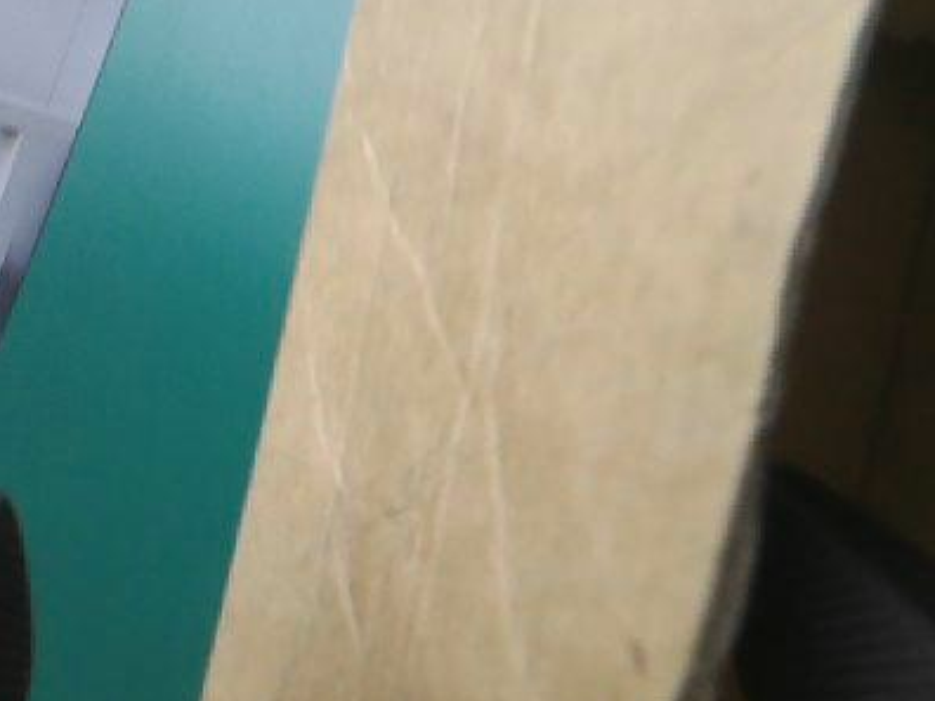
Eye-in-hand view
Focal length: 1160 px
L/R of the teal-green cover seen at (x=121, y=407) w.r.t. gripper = Left.
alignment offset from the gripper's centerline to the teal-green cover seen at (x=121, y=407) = Left by 10.1 centimeters and down by 16.5 centimeters.
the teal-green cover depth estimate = 49.9 centimeters.
